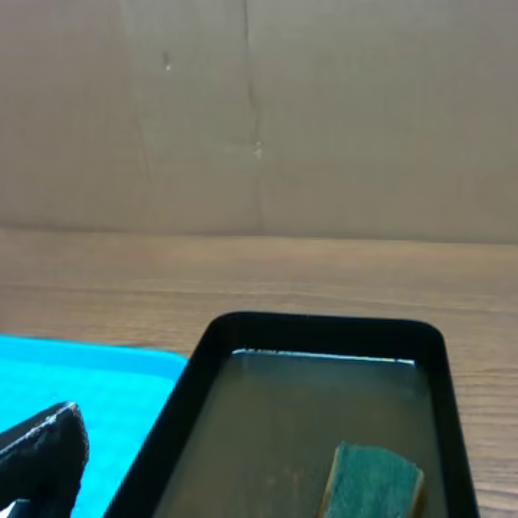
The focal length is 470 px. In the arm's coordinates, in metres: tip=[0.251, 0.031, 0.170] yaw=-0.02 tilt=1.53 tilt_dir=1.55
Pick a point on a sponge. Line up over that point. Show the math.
Sponge: pixel (373, 489)
Spot straight below the gripper: below the picture
Error right in the picture ~ 0.031 m
Error up in the picture ~ 0.098 m
Picture right, in the arm's axes = (cos(yaw), sin(yaw)) = (cos(-0.02), sin(-0.02)) = (1.000, -0.020)
Picture up, in the arm's axes = (-sin(yaw), cos(yaw)) = (0.020, 1.000)
Move = error right * picture right + error up * picture up = 0.031 * (1.000, -0.020) + 0.098 * (0.020, 1.000) = (0.033, 0.097) m
Target = tip + move = (0.251, 0.031) + (0.033, 0.097) = (0.284, 0.128) m
Length of the move = sqrt(0.033**2 + 0.097**2) = 0.102 m
Lined up before moving (within 0.02 m)? 0.102 >= 0.02, so no
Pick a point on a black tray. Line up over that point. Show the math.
Black tray: pixel (300, 383)
Spot straight below the gripper: below the picture
Error right in the picture ~ -0.011 m
Error up in the picture ~ 0.215 m
Picture right, in the arm's axes = (cos(yaw), sin(yaw)) = (cos(-0.02), sin(-0.02)) = (1.000, -0.020)
Picture up, in the arm's axes = (-sin(yaw), cos(yaw)) = (0.020, 1.000)
Move = error right * picture right + error up * picture up = -0.011 * (1.000, -0.020) + 0.215 * (0.020, 1.000) = (-0.007, 0.215) m
Target = tip + move = (0.251, 0.031) + (-0.007, 0.215) = (0.244, 0.246) m
Length of the move = sqrt((-0.007)**2 + 0.215**2) = 0.215 m
Lined up before moving (within 0.02 m)? 0.215 >= 0.02, so no
